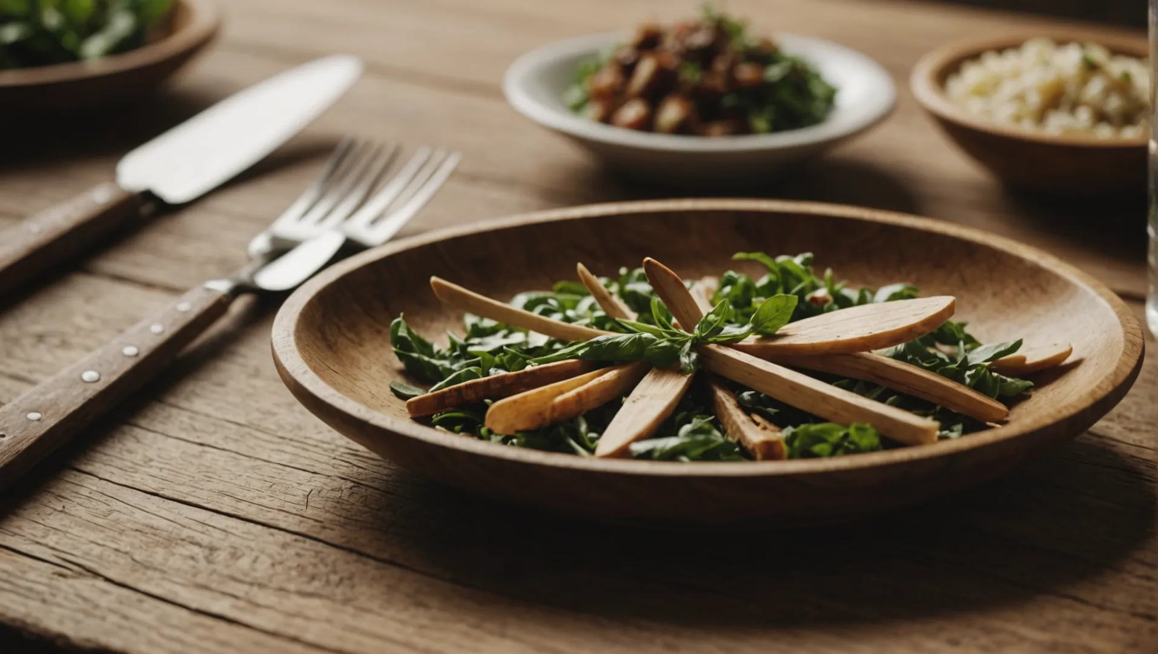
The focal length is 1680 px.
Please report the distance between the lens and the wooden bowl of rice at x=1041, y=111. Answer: It's about 78.5 cm away.
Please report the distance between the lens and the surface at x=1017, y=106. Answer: It's about 79.0 cm away.
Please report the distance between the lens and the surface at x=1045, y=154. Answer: It's about 75.1 cm away.
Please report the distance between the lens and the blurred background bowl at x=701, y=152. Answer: It's about 76.2 cm away.
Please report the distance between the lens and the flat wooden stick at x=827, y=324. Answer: It's about 53.8 cm away.
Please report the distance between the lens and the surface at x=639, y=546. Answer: It's about 51.4 cm away.
